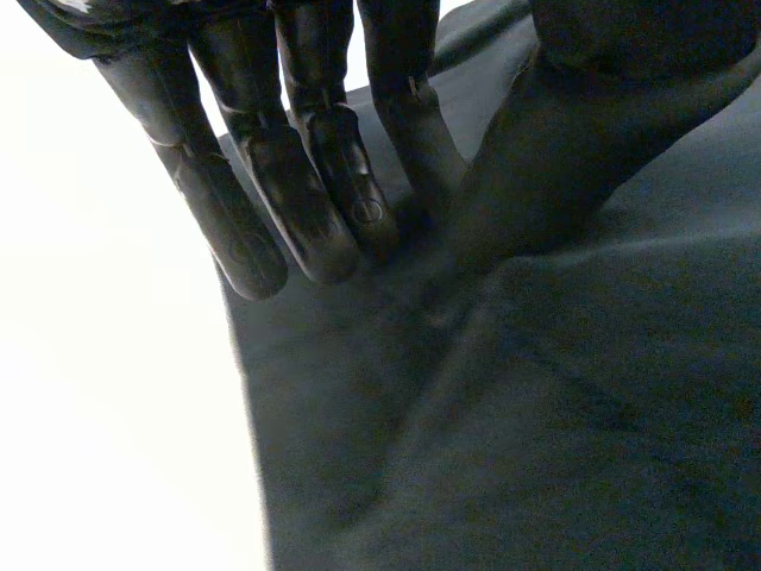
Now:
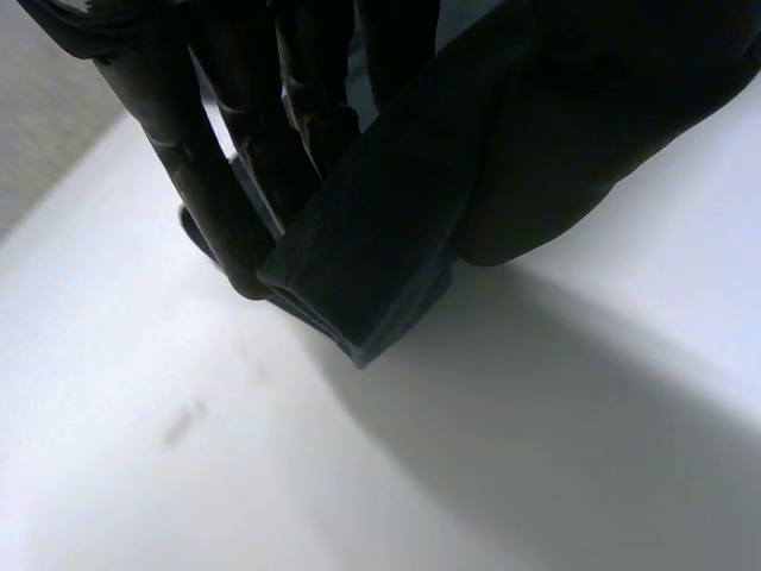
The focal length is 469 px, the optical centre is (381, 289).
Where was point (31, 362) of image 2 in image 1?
out of view
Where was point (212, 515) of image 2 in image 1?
out of view
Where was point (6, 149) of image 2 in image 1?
out of view
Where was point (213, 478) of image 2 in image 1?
out of view
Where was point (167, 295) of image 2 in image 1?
out of view
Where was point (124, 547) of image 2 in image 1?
out of view
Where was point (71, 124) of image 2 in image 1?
out of view
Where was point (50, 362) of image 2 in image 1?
out of view
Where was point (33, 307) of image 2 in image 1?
out of view
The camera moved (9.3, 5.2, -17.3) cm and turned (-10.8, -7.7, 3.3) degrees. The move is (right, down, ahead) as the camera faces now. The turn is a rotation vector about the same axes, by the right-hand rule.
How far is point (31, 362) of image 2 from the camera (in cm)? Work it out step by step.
Match in image 1: out of view, so can't triangulate
Depth: about 34.5 cm
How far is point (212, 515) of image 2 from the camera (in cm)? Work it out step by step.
Match in image 1: out of view, so can't triangulate
Depth: about 17.9 cm
